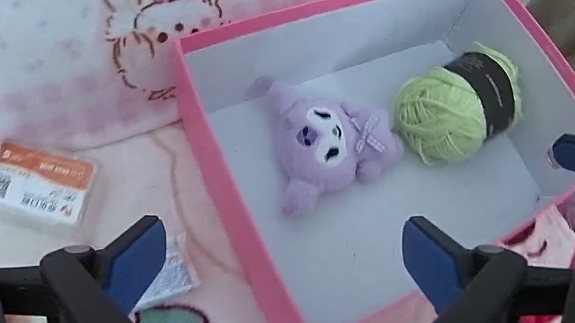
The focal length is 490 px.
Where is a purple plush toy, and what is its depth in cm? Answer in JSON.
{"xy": [330, 146], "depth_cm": 35.7}
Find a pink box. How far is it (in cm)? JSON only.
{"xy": [326, 268], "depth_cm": 34.7}
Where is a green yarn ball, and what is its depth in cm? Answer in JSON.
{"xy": [438, 114], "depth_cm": 36.0}
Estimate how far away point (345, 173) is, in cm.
35.9
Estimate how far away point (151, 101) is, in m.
0.37
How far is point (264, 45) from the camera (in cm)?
34.9
